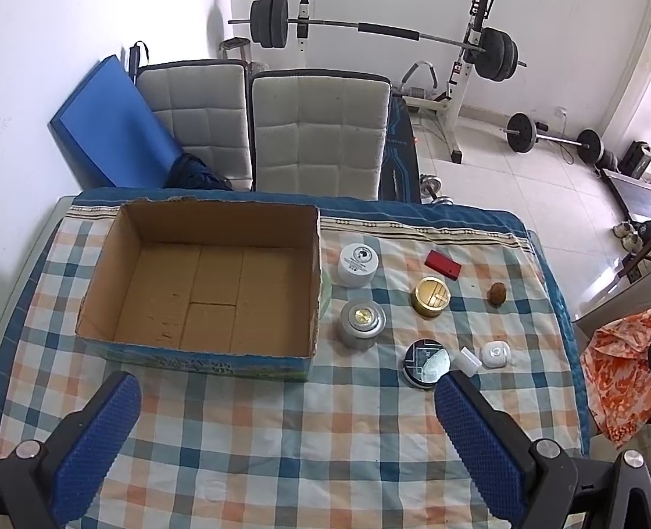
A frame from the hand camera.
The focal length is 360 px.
### Measure the straight-line distance from the surface at (468, 301) to the surface at (205, 360).
458mm.

### Do you see a checked tablecloth anywhere?
Yes.

